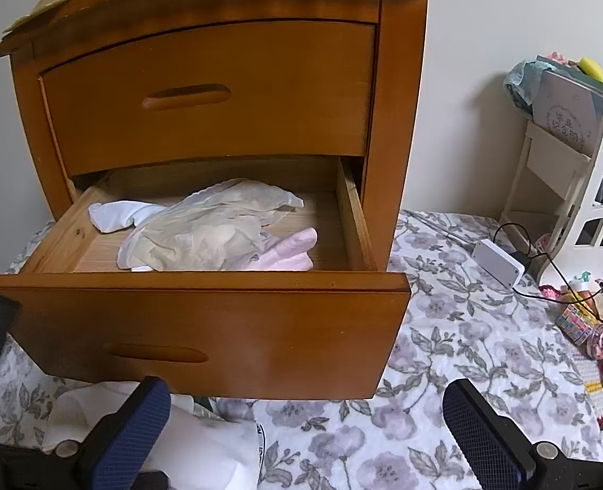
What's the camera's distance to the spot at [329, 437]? The spot at [329, 437] sits about 0.354 m away.
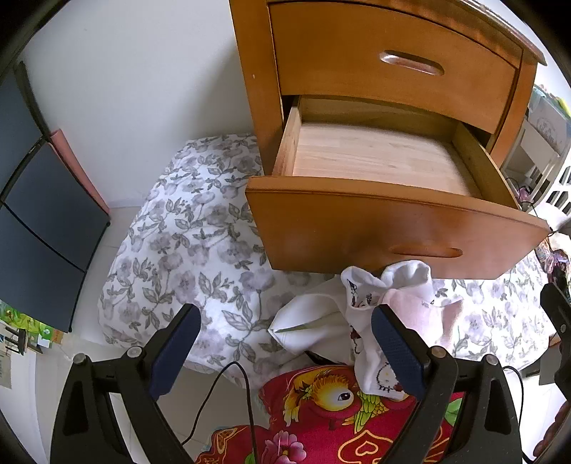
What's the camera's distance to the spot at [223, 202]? The spot at [223, 202] sits about 0.528 m away.
